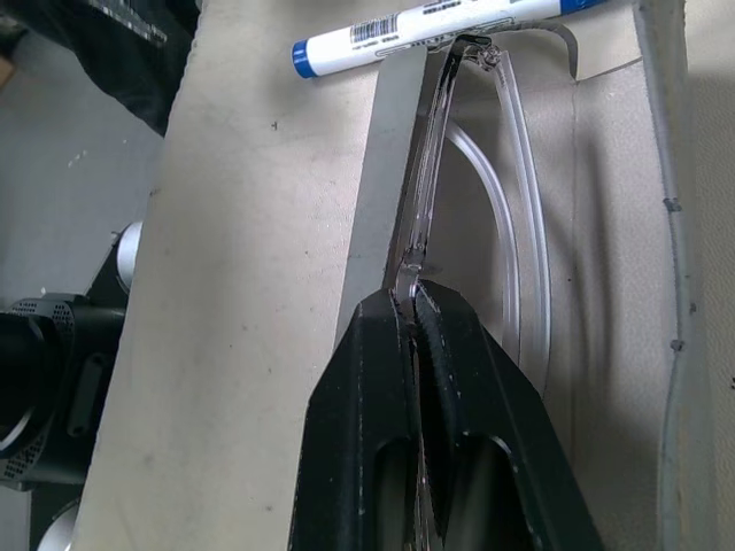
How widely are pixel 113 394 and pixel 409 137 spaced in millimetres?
159

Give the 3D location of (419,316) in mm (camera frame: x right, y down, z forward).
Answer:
(11, 7, 84)

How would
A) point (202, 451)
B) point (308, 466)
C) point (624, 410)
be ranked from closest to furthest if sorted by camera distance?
point (308, 466)
point (624, 410)
point (202, 451)

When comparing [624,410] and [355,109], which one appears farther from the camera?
[355,109]

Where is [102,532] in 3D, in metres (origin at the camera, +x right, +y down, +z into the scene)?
(-0.097, 0.096, 0.169)

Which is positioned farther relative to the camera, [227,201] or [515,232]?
[227,201]

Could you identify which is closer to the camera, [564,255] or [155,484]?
[564,255]

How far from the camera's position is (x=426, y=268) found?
11.6cm

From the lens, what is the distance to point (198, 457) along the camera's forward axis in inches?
6.42

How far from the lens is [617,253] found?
10.7cm

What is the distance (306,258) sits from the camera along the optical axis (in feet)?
0.534

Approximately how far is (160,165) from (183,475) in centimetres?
14.0

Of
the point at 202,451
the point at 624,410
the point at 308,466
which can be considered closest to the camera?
the point at 308,466

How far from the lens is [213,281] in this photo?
18.2 cm

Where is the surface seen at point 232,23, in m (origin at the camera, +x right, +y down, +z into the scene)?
(-0.064, -0.126, 0.224)

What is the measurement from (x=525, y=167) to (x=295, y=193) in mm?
88

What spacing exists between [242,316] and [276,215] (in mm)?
41

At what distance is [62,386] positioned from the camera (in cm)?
30.5

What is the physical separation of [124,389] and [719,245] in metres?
0.202

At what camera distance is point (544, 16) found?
0.440 ft

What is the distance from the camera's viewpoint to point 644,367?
0.317 ft

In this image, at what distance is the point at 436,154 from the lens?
11.1cm

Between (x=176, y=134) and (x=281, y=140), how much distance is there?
0.224 feet
